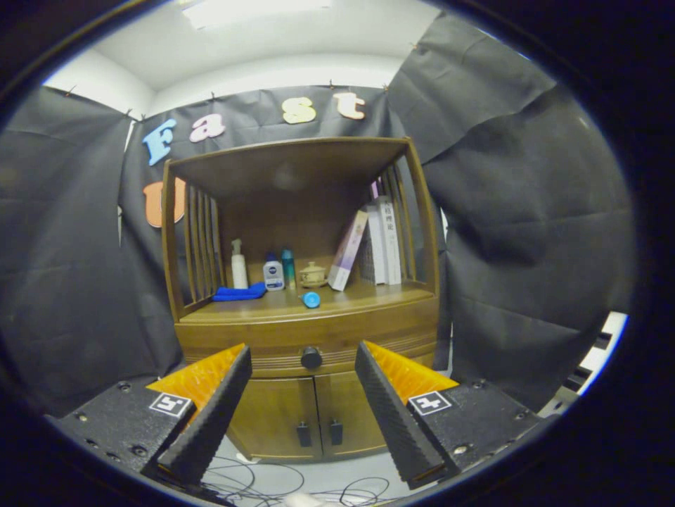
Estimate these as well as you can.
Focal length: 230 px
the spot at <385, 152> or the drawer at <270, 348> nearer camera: the drawer at <270, 348>
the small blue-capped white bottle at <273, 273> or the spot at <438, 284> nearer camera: the spot at <438, 284>
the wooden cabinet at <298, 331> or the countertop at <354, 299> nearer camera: the wooden cabinet
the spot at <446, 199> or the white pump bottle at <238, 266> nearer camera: the white pump bottle at <238, 266>
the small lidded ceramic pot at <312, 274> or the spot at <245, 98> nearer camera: the small lidded ceramic pot at <312, 274>
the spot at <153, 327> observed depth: 82 cm
